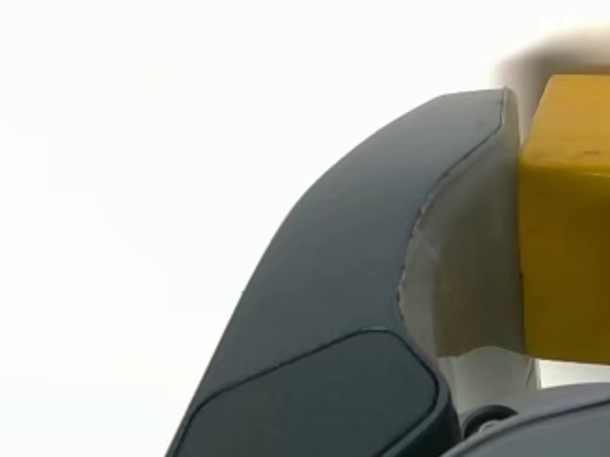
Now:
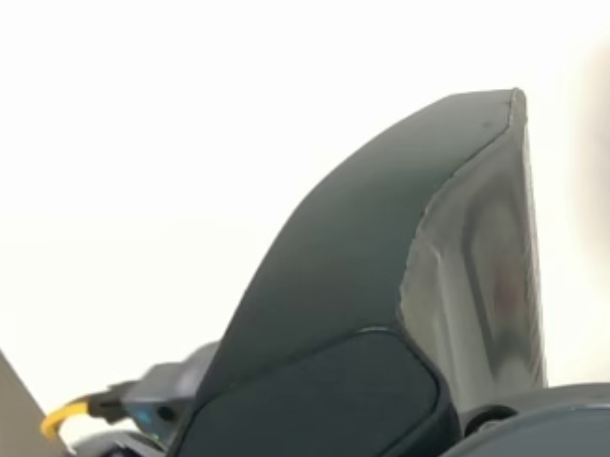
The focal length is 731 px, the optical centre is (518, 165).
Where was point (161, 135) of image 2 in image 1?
out of view
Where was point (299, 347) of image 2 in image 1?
on the gripper
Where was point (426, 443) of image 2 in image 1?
on the gripper
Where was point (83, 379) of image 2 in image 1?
out of view
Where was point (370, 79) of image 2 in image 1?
out of view
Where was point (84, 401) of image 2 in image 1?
out of view
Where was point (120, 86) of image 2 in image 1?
out of view
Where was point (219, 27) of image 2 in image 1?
out of view
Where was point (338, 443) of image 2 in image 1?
on the gripper
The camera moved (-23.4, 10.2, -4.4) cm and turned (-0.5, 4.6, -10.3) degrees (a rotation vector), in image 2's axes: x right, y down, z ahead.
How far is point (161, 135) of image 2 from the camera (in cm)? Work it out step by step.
Same point in image 1: out of view, so can't triangulate
Depth ≈ 34.9 cm
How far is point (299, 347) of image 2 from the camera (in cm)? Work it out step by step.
Same point in image 1: it moves with the camera, so can't triangulate
Depth ≈ 7.3 cm
